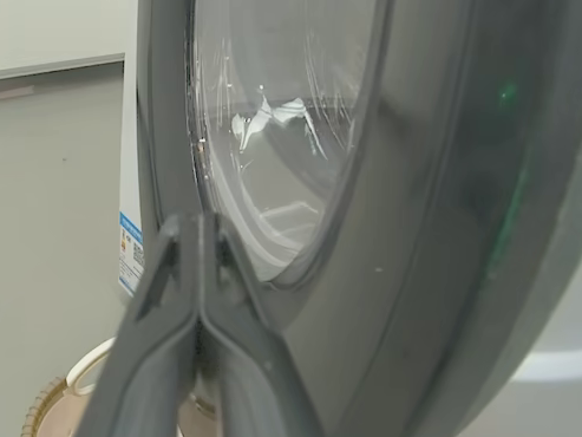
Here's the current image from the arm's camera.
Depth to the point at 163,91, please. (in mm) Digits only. 494
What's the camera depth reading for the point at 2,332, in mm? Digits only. 678
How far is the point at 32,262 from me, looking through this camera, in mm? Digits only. 803
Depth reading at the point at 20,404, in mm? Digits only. 587
